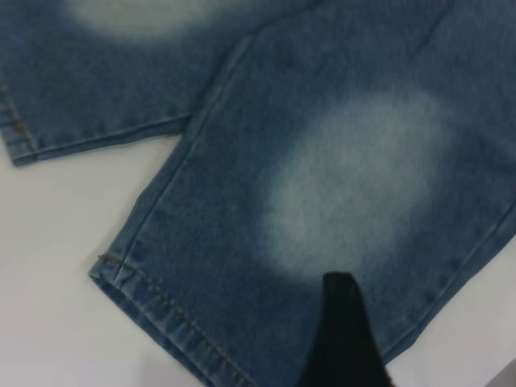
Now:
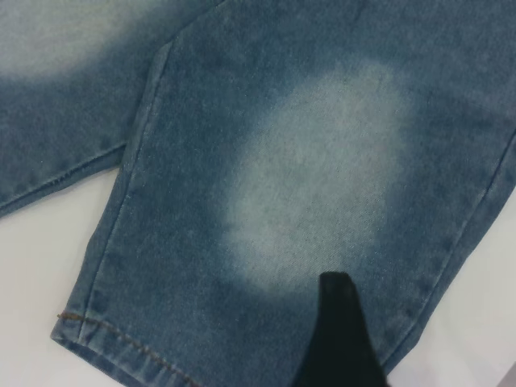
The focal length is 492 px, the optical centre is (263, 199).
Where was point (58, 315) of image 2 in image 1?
[99, 256]
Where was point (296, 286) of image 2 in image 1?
[317, 275]
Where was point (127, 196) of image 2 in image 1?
[184, 162]
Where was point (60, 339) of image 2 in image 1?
[96, 278]
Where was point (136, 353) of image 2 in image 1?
[162, 304]
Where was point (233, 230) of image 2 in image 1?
[272, 213]
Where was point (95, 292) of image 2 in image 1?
[137, 242]
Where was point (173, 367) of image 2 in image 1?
[193, 323]
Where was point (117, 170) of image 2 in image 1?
[177, 137]
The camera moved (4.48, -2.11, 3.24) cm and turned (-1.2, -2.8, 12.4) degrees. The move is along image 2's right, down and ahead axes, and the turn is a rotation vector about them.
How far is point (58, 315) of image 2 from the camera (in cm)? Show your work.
In image 1: (99, 256)
Lens distortion: small
Corrected for the turn = (99, 256) rotated by (1.2, 2.8, -12.4) degrees = (140, 276)
Parallax in x = 140 - 58 = 82 px
Pixels from centre = 140 - 263 = -123 px
Depth = (focal length * move right - pixels from centre * move ahead) / parallax = (492 * 4.48 - (-123) * 3.24) / 82 = (2204.16 - (-398.52)) / 82 = 2602.68 / 82 = 31.7 cm
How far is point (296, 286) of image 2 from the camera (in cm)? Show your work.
In image 1: (317, 275)
Lens distortion: small
Corrected for the turn = (317, 275) rotated by (1.2, 2.8, -12.4) degrees = (355, 249)
Parallax in x = 355 - 296 = 59 px
Pixels from centre = 355 - 263 = 92 px
Depth = (focal length * move right - pixels from centre * move ahead) / parallax = (492 * 4.48 - 92 * 3.24) / 59 = (2204.16 - 298.08) / 59 = 1906.08 / 59 = 32.3 cm
